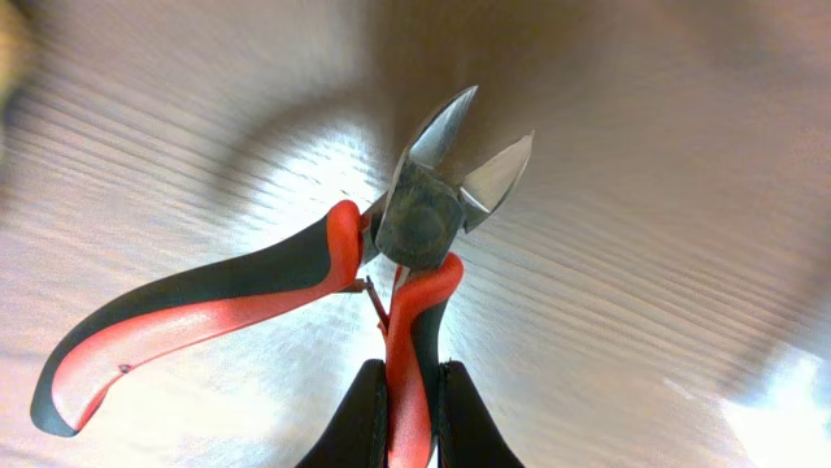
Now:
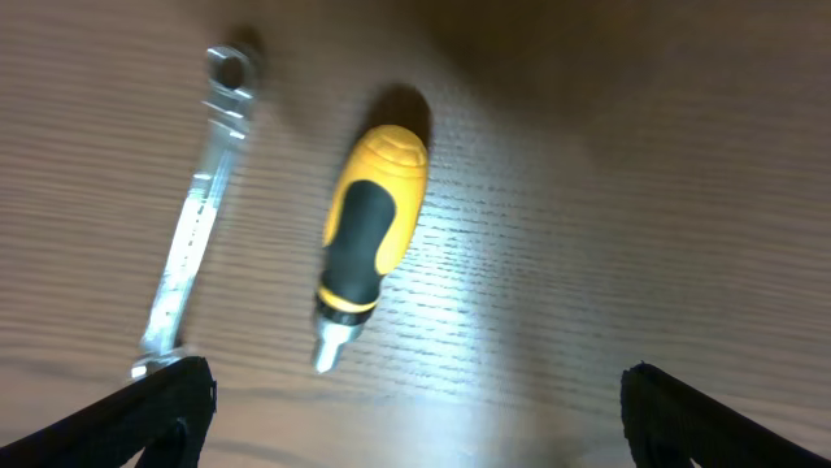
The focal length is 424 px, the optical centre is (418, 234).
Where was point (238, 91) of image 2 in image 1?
out of view
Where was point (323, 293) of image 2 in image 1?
out of view
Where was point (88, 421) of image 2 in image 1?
on the gripper
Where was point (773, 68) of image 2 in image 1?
[504, 43]
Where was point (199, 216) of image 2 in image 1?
out of view
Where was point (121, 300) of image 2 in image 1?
out of view
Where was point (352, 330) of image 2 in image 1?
out of view
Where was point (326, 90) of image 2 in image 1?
out of view
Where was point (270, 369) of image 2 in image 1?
out of view
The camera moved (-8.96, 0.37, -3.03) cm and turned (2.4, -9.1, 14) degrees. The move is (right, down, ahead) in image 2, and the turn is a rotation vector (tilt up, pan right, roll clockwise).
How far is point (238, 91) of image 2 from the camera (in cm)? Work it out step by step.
Match in image 1: out of view, so can't triangulate
Depth ≈ 14.3 cm
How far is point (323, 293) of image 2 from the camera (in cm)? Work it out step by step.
Match in image 1: out of view, so can't triangulate
Depth ≈ 15.7 cm
